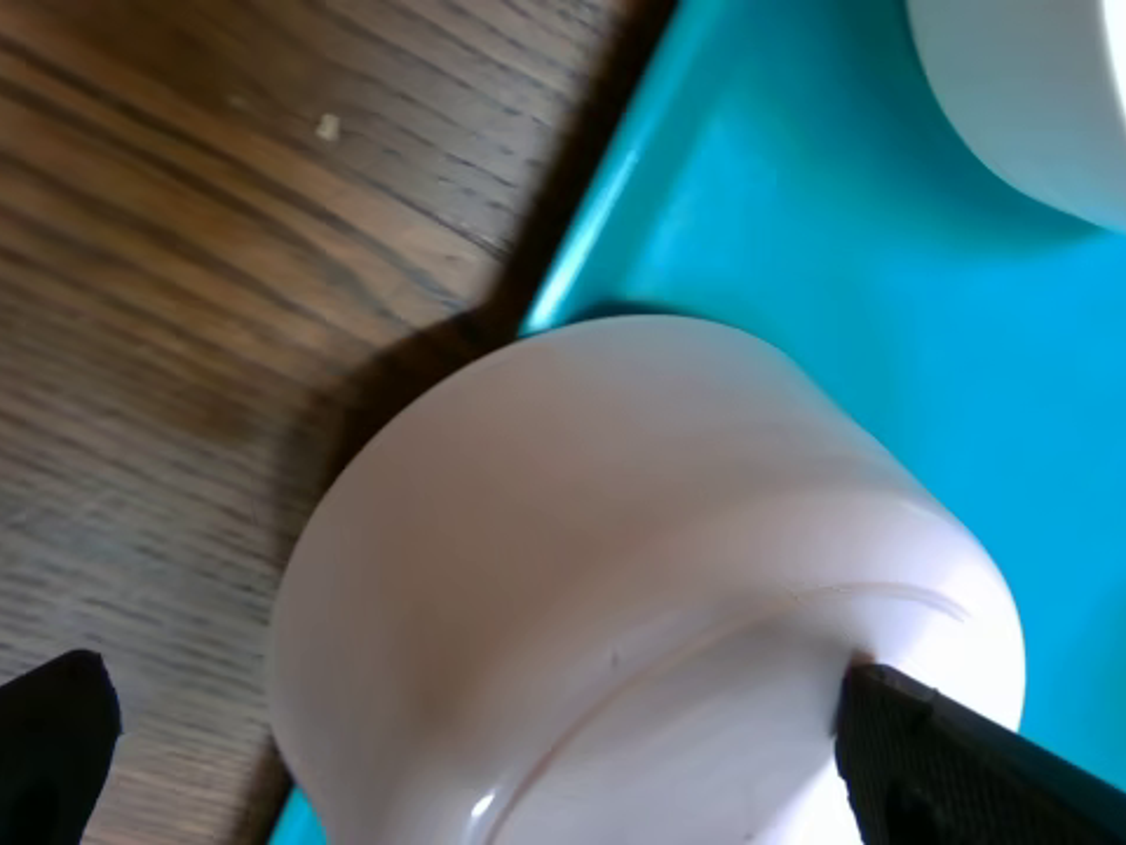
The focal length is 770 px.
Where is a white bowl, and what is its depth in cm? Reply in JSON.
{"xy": [620, 543], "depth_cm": 8.1}
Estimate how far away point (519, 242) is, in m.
0.126
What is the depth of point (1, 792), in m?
0.074
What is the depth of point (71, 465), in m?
0.126
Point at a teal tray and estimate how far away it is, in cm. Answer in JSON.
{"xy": [796, 214], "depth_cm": 13.0}
